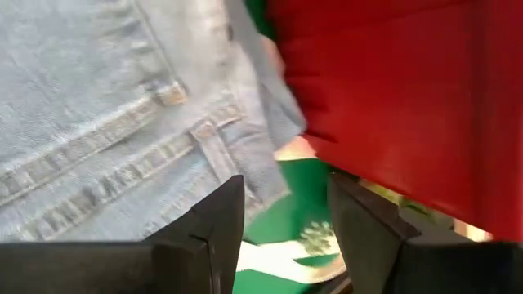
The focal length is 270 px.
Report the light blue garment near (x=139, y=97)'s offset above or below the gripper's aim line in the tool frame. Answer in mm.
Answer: up 21 millimetres
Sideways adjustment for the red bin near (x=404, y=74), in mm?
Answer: right 74 millimetres
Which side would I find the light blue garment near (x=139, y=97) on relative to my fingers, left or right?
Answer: left
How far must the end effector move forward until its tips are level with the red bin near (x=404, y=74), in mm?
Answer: 65 millimetres
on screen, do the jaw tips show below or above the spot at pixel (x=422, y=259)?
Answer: above
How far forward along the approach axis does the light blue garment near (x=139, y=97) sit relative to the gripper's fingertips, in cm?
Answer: 10.9 centimetres
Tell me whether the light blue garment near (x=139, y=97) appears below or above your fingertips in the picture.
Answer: above
